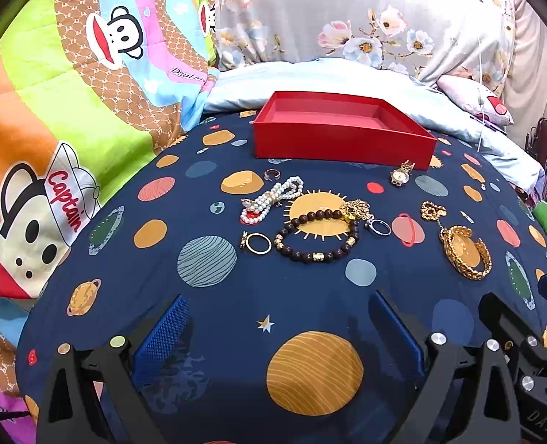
depth to the pale blue pillow at (349, 82) (centimeters):
65.0
measured depth of the empty red box at (344, 144) (centimeters):
25.1
measured depth of point (329, 372) (centimeters):
10.2
real distance the pale blue pillow at (349, 82) to the empty red box at (344, 144) (centimeters):
59.6
the gold watch at (400, 175) camera range (centimeters):
23.0
